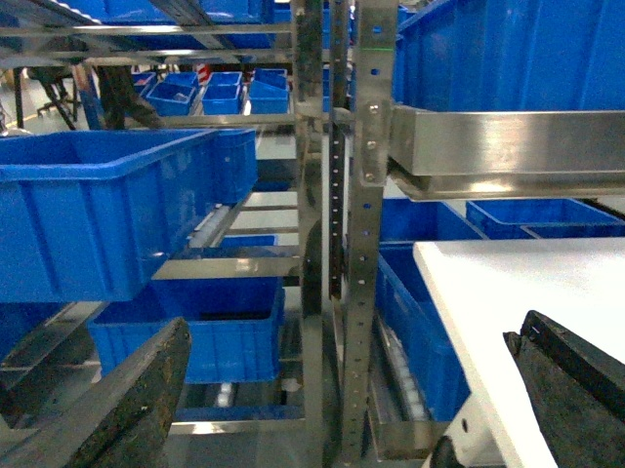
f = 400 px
line length the large blue crate located at (89, 209) to the steel rack located at (366, 195) = 37.6 cm
the large blue crate located at (89, 209) camera range = 43.6 cm
pixel (570, 308) camera distance = 43.6 cm
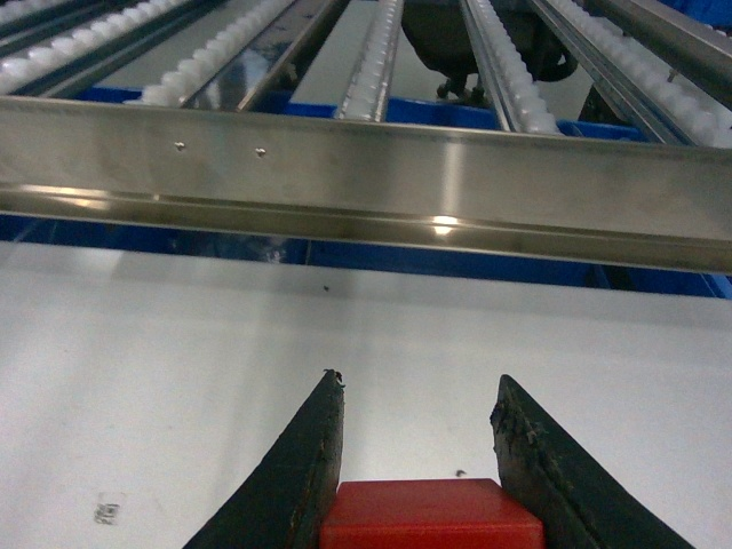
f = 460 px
line length the red block located at (431, 516) to pixel (56, 187) = 38.3 cm
pixel (506, 189) camera range = 30.8 cm
the red block located at (431, 516) camera distance = 7.1 cm
